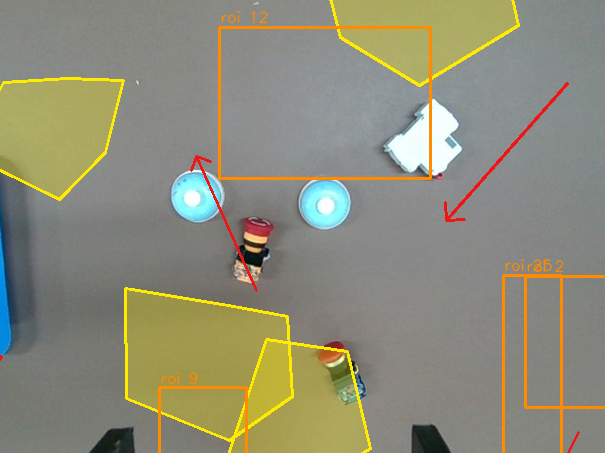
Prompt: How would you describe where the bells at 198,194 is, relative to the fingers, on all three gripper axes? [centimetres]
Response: Left 10.9 cm / up 9.5 cm / forward 40.0 cm

